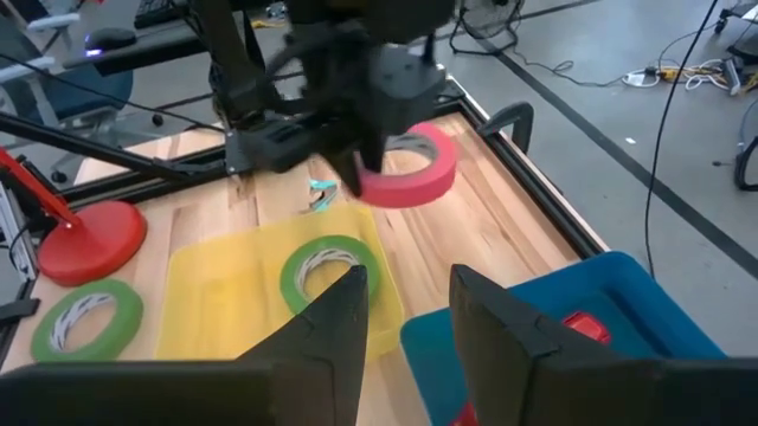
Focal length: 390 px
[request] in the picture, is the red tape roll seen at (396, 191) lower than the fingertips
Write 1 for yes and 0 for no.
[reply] 0
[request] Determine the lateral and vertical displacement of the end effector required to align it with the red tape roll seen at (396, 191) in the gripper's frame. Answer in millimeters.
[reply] right: 8, then down: 46
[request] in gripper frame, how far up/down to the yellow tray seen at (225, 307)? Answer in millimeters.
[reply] down: 225
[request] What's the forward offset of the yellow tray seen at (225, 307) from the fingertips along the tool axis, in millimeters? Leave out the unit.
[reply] 321
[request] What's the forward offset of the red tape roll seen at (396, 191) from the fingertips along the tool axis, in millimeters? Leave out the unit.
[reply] 241
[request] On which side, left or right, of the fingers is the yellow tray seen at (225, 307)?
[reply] left
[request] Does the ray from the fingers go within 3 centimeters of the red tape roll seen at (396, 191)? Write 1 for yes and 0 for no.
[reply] 0
